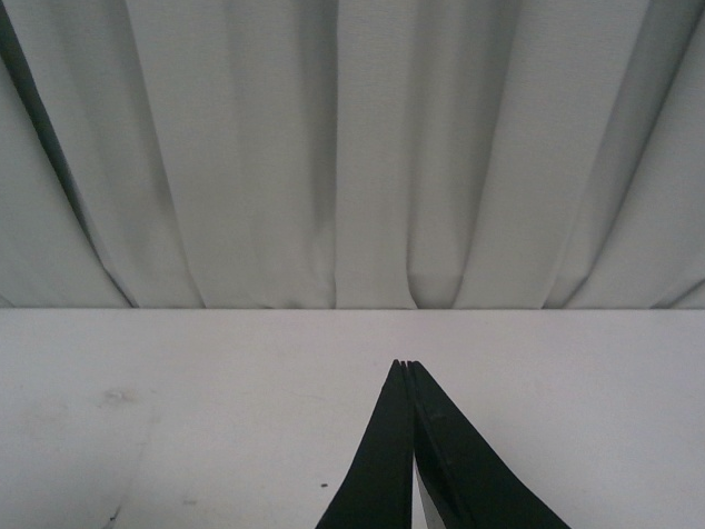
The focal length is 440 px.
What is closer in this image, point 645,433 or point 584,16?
point 584,16

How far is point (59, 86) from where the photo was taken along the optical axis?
0.325 meters

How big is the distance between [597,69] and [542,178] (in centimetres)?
8.7

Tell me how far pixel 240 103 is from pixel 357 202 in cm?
12.1

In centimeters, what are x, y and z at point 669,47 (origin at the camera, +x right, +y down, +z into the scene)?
(23.3, -16.0, 32.4)

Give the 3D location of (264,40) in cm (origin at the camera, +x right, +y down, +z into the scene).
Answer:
(-6.2, -15.6, 30.9)

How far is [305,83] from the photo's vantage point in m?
0.332

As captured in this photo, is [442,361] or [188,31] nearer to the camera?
[188,31]

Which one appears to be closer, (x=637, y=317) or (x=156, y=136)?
(x=156, y=136)

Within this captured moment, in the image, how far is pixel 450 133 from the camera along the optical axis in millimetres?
360

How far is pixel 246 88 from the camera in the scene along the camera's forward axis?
0.326 meters

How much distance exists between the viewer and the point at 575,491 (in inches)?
12.80

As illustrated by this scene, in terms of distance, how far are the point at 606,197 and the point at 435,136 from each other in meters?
0.172

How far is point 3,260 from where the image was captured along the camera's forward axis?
0.439 m

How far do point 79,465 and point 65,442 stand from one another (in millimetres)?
29

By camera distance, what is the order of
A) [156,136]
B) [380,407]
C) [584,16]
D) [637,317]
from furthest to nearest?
[637,317], [156,136], [584,16], [380,407]

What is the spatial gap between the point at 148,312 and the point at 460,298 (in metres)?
0.348

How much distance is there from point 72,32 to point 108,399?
0.979 ft

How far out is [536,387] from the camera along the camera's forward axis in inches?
16.05

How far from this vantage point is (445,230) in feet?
1.366

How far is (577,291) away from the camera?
1.563 feet

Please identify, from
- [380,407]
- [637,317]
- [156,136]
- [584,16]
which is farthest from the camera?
[637,317]

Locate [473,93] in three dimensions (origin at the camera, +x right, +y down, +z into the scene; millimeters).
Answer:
(94, -133, 345)
